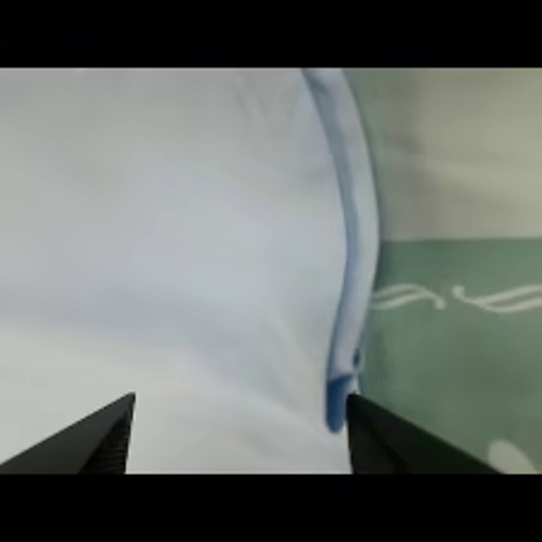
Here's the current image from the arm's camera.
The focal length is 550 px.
Which object lies further away from the lens, pixel (114, 218) or pixel (148, 143)? pixel (114, 218)
Could you estimate how far pixel (373, 255) is from the camera? No need to be exact. 7 inches
Compare pixel (538, 296) with pixel (177, 141): which one is closer to the camera? pixel (538, 296)
how far away is pixel (538, 296) from pixel (114, 218)
No need to be exact. 6 inches
What's the distance between pixel (148, 143) and pixel (373, 255)? No need to be exact. 4 inches
I want to know how far pixel (18, 197) is from the camera. No need to be exact. 10 inches
How far away does pixel (158, 122) sit from the point where this was shot? No need to be exact. 8 inches
What's the length of the vector from pixel (18, 197) to pixel (177, 141)? No need to be exact. 4 inches
